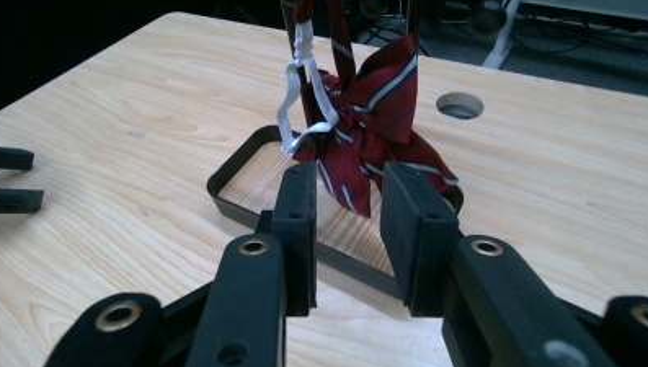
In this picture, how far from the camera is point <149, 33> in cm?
59.2 centimetres
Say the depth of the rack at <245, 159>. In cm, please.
34.2 centimetres
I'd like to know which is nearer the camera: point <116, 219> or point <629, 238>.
point <629, 238>
